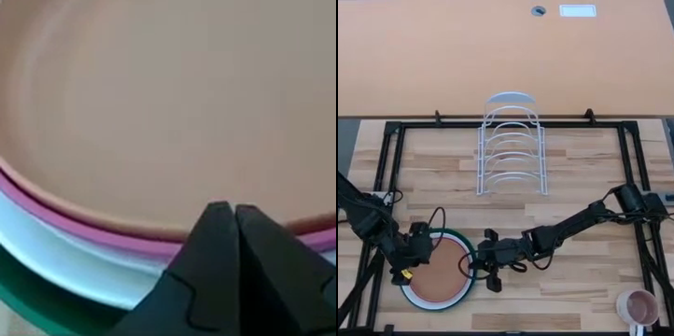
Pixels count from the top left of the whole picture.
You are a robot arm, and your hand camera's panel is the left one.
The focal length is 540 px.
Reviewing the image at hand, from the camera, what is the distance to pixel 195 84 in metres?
0.18

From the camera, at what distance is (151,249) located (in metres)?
0.13

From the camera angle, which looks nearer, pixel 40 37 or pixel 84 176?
pixel 84 176

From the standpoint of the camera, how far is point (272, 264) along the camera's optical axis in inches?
3.06

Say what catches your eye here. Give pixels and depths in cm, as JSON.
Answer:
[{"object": "white plate", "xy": [67, 272], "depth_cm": 14.1}, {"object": "pink plate", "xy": [84, 228], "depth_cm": 13.7}]

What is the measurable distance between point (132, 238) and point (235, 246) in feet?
0.17

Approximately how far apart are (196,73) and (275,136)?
0.04m

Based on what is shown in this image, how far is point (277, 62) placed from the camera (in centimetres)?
17.7

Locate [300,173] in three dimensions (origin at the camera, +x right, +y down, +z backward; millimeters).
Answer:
(36, 1, -145)

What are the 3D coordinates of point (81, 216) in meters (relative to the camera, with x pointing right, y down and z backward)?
(-0.022, 0.012, -0.137)

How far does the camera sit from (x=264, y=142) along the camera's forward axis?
0.16m

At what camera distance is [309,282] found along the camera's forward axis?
0.07m

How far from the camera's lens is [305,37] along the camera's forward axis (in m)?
0.18

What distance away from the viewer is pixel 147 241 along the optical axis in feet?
0.42

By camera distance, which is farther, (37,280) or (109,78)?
(109,78)
